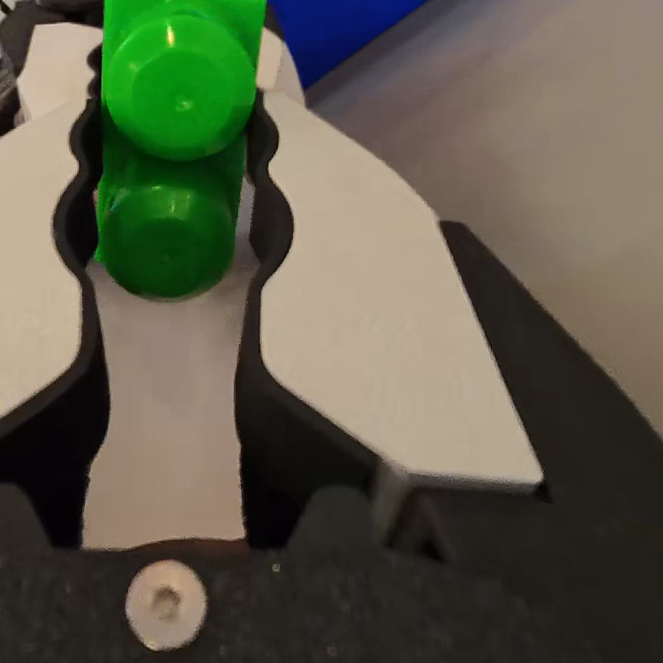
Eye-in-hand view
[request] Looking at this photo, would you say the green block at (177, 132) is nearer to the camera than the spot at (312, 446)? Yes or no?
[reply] No.
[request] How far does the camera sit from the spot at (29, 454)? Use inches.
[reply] 2.7 in.
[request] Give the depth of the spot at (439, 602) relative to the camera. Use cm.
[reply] 6.0 cm.
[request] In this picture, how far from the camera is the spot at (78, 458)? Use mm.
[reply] 78 mm.
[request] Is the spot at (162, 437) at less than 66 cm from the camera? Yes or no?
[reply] Yes.
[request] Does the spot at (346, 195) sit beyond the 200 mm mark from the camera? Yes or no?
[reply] No.
